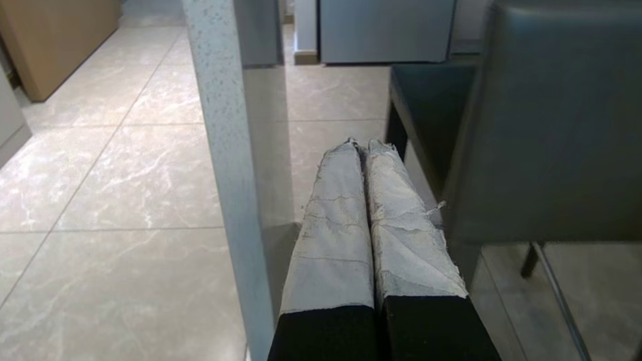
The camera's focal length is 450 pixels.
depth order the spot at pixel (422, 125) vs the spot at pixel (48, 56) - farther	spot at pixel (48, 56)
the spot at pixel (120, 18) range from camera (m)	2.6
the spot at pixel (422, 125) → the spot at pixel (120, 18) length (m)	2.6
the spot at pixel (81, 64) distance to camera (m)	2.1
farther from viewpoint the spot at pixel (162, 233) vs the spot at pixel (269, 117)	spot at pixel (162, 233)
